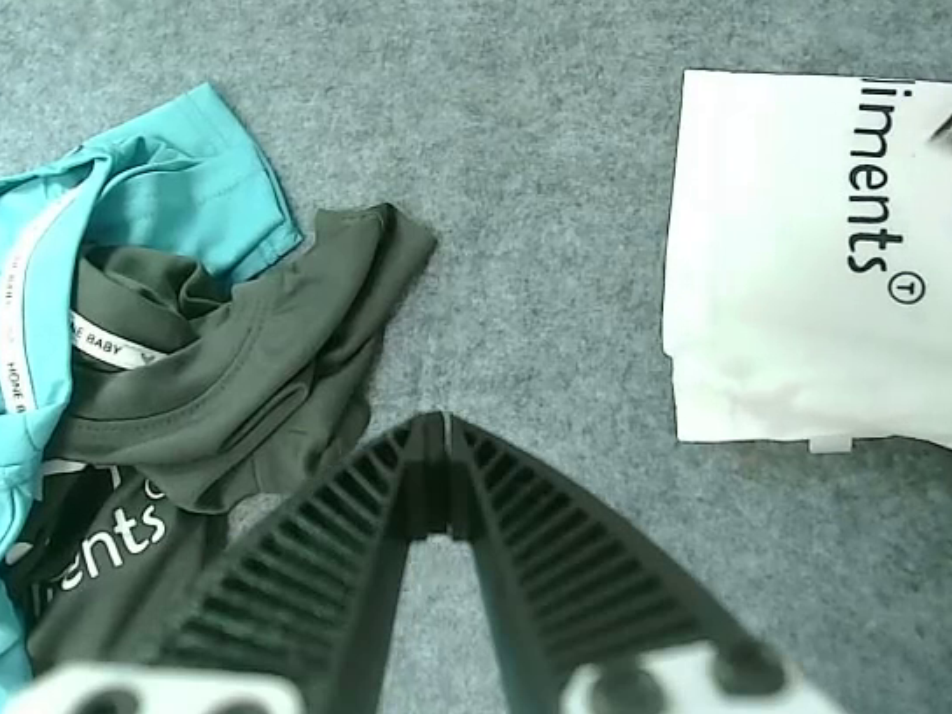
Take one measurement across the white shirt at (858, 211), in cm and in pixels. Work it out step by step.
Real size ≈ 13.8 cm
Opposite edges: (858, 77), (858, 438)
Size in pixels = 438 − 77 = 361 px
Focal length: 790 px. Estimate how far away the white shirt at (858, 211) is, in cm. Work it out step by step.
Depth = focal length × real size / size in pixels = 790 × 13.8 / 361 = 30.2 cm
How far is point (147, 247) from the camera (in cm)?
31.6
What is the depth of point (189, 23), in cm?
38.1
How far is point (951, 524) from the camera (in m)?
0.27
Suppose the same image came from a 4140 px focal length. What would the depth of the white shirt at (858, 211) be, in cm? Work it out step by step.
Depth = focal length × real size / size in pixels = 4140 × 13.8 / 361 = 158.3 cm
